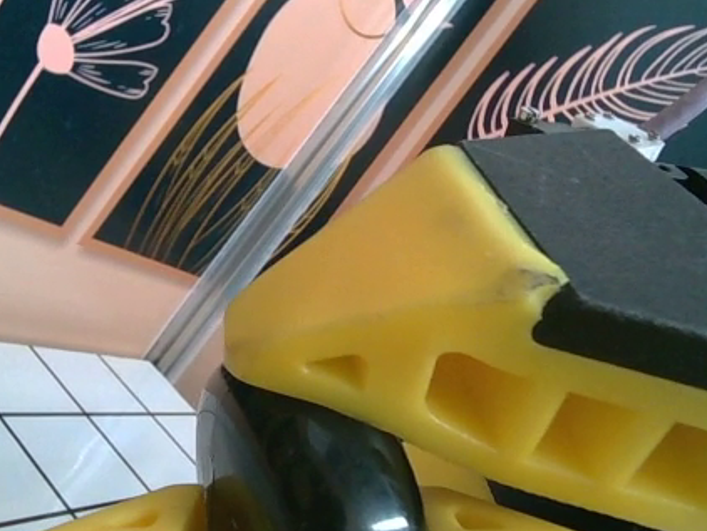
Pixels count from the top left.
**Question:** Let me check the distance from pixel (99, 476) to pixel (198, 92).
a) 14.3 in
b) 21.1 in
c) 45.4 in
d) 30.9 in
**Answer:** a)

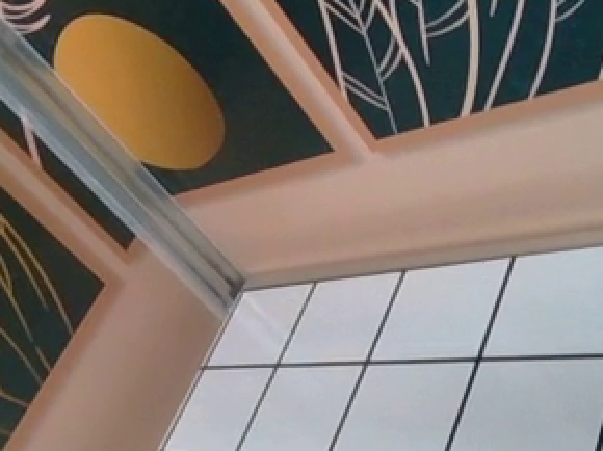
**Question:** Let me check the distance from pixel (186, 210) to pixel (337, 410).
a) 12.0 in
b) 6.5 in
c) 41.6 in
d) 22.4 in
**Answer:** a)

